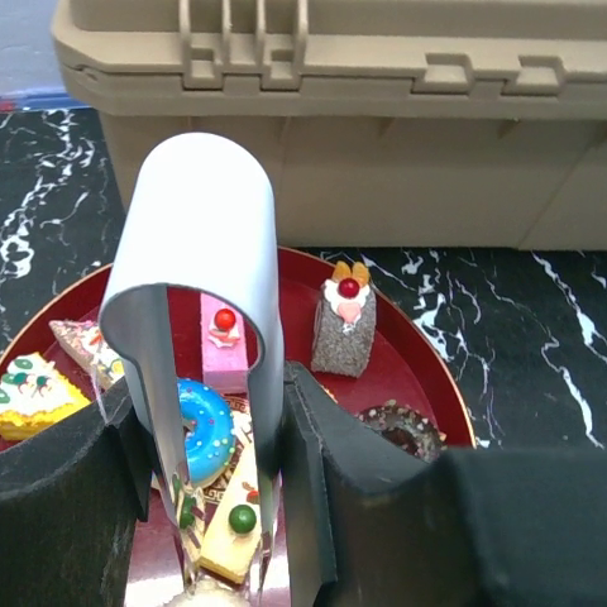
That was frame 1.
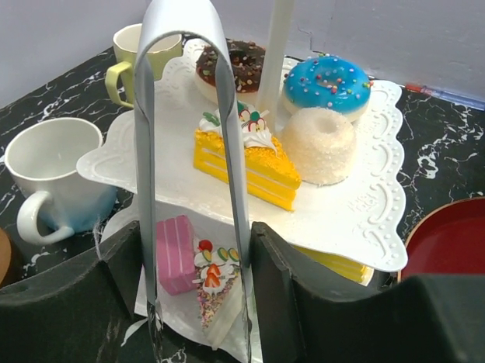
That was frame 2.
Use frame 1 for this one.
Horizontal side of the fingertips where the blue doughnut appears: left
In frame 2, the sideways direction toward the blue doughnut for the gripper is right.
